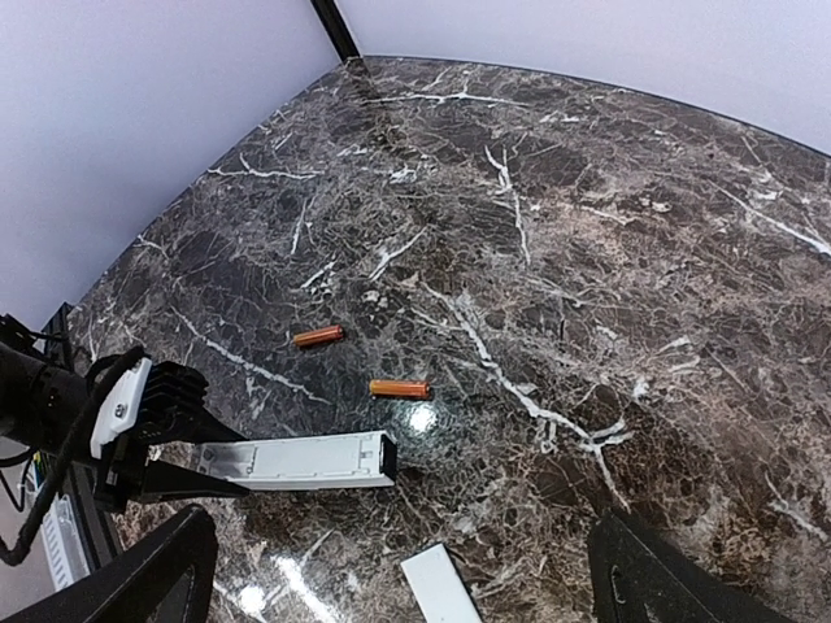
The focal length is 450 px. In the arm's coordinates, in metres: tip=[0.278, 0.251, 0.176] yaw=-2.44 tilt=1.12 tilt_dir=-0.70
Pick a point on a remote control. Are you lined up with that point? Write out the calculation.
Remote control: at (299, 461)
Going straight down, the gripper lands at: (503, 570)
Gap right in the picture ≈ -0.111 m
Gap up in the picture ≈ 0.067 m
Picture right, in the arm's axes = (cos(yaw), sin(yaw)) = (cos(-2.44), sin(-2.44)) = (-0.764, -0.645)
Picture up, in the arm's axes = (-sin(yaw), cos(yaw)) = (0.645, -0.764)
Move = gap right × picture right + gap up × picture up = -0.111 × (-0.764, -0.645) + 0.067 × (0.645, -0.764) = (0.128, 0.020) m
Target = tip + move = (0.278, 0.251) + (0.128, 0.020) = (0.406, 0.271) m
Length of the move = √(0.128² + 0.020²) = 0.130 m
Lined up (within 0.02 m)? 0.130 ≥ 0.02, so no
